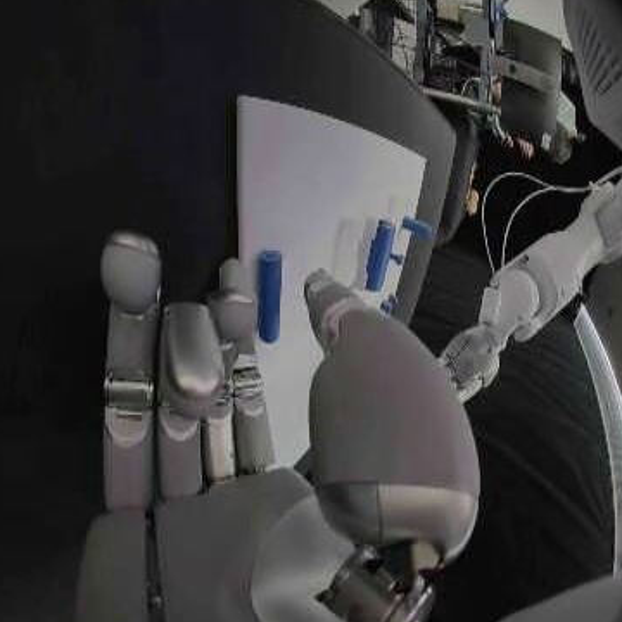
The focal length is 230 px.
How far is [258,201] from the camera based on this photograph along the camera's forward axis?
12.6cm

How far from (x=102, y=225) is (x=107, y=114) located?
3.7cm

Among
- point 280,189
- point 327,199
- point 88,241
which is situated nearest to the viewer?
point 88,241

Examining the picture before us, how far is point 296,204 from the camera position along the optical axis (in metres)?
0.152

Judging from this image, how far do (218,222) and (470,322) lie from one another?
187.9 centimetres

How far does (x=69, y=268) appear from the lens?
2.42 inches

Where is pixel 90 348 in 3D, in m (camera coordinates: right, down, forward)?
(-0.105, 0.012, 0.078)

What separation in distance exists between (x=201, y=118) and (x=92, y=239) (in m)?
0.066

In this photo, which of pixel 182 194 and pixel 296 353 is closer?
pixel 182 194

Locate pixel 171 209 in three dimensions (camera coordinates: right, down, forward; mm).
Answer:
(-63, -40, 92)

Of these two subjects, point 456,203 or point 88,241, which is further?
point 456,203

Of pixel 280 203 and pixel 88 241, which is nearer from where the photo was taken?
pixel 88 241

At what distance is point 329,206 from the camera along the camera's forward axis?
181 millimetres

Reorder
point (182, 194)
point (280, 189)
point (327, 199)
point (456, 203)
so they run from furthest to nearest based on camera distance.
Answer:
point (456, 203) > point (327, 199) > point (280, 189) > point (182, 194)

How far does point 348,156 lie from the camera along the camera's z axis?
180 millimetres

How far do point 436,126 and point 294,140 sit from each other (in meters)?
0.405

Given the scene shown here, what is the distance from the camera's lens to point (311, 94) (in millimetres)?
133

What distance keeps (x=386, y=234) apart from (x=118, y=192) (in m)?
0.220

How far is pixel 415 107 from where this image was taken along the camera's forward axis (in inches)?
10.66

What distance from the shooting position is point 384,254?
236 mm

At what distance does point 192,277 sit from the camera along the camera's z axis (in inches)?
4.50

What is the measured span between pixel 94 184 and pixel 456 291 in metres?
2.221

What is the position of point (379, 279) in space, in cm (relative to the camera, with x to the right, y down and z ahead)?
(7.4, -2.8, 24.9)
